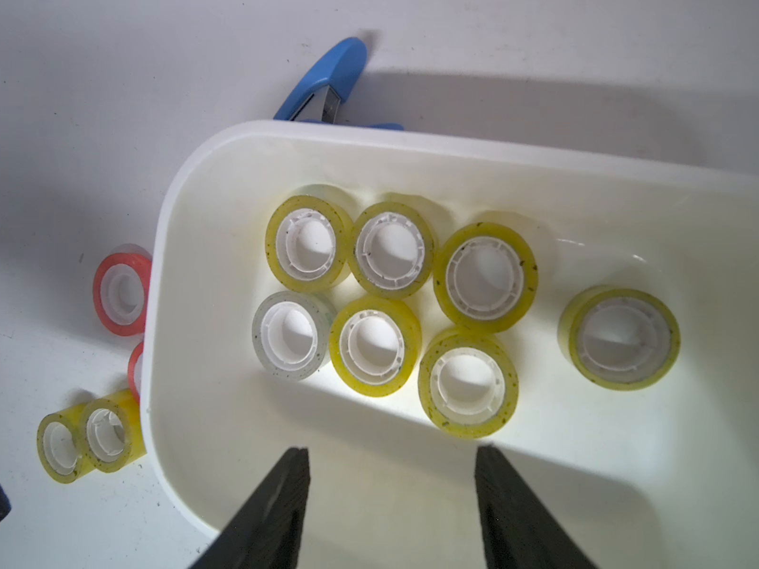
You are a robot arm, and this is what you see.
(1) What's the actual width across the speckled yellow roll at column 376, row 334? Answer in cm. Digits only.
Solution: 4.8
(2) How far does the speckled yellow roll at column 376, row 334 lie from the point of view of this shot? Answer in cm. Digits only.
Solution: 18.0
